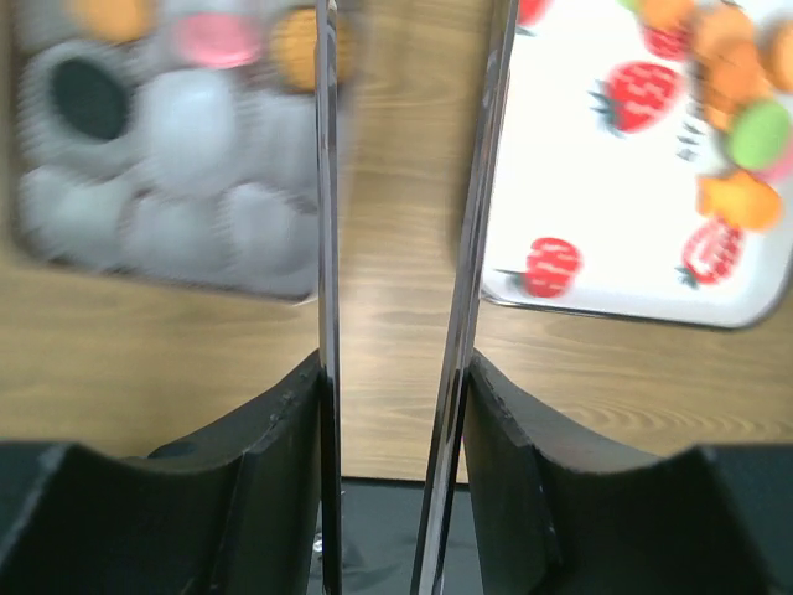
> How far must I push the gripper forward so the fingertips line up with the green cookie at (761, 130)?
The green cookie at (761, 130) is 9 in ahead.
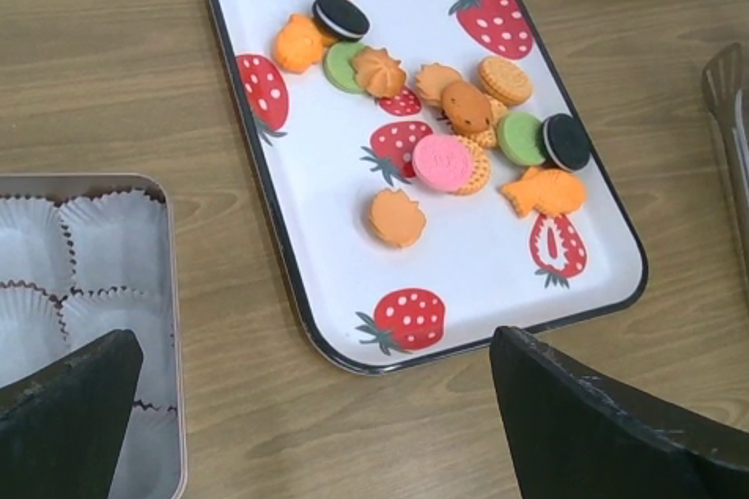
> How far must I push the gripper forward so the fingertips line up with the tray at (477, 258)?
The tray at (477, 258) is 8 in ahead.
